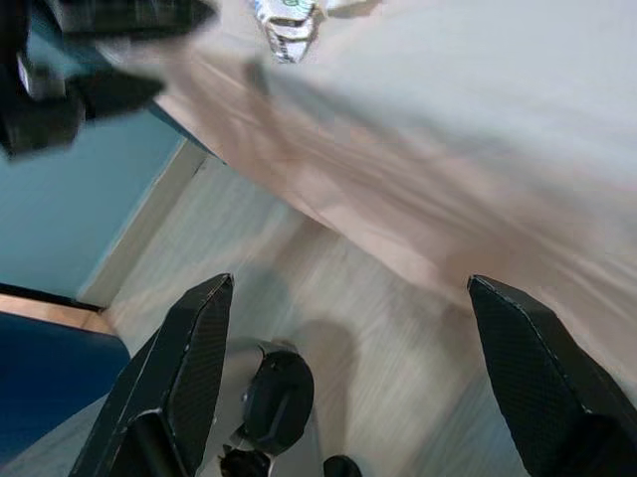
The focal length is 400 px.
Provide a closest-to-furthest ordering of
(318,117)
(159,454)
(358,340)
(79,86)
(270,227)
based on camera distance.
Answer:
(159,454) < (79,86) < (318,117) < (358,340) < (270,227)

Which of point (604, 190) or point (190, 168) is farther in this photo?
point (190, 168)

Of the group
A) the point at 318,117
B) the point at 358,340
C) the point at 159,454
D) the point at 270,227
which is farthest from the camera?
the point at 270,227

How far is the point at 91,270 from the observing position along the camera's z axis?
881 millimetres

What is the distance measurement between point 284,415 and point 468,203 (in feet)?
0.836

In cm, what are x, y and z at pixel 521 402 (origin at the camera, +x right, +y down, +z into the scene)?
(4.3, 3.6, 8.3)

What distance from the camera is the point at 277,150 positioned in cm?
32.3

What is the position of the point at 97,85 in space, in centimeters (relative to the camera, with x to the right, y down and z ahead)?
(-9.7, -6.5, 17.7)

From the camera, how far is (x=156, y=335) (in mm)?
79

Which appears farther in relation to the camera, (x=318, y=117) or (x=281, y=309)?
(x=281, y=309)

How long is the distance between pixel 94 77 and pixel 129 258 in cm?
80.9

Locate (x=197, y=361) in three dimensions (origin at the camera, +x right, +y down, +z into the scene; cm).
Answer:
(-2.4, 2.6, 8.0)

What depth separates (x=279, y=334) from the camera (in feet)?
2.135

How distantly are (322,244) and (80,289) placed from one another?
584 mm

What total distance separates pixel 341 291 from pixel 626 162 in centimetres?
51.8

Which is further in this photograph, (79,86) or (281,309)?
(281,309)

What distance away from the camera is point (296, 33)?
20.1 cm

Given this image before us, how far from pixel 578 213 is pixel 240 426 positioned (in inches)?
11.64

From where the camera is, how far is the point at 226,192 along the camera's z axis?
2.823 feet

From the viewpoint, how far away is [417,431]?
499mm

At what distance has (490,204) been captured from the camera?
16.6cm

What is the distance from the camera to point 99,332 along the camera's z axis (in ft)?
2.849

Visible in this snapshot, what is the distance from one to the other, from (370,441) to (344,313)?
0.175m
